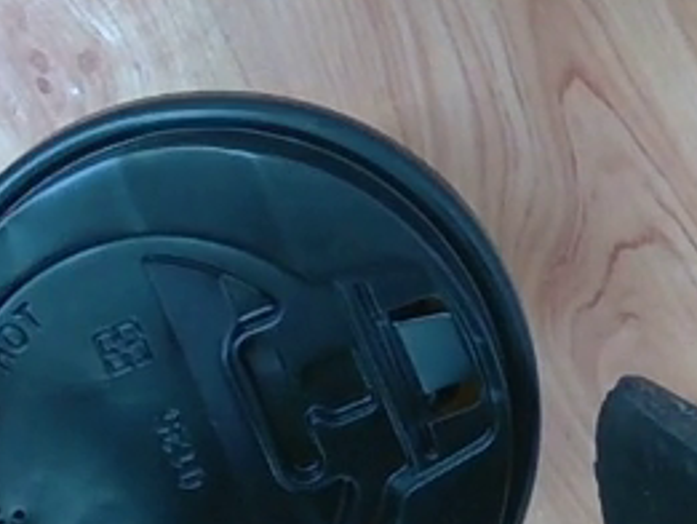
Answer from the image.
Q: Compute the depth of the surface at (626,482) in camera coordinates. (in m)
A: About 0.136 metres.
Q: distance from camera to the surface at (482,426)? (in m)
A: About 0.145 metres.
Q: need distance the surface at (482,426) to the surface at (425,274)
(in m)
A: About 0.020 metres.
